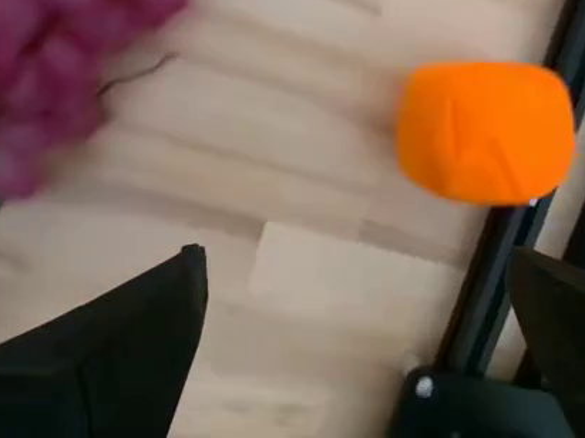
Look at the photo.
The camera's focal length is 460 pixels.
From the camera's view, would pushing the orange near (486, 130) on its left side make it slide toward the grapes near (47, 49)?
A: no B: yes
A
If you guide a person facing the camera toward the orange near (486, 130) by clock directions, with 12 straight ahead, is it closer to 3 o'clock or 9 o'clock?
A: 3 o'clock B: 9 o'clock
B
Would the NumPy slice img[:, :img.shape[1] // 2] include the grapes near (47, 49)?
A: no B: yes
B
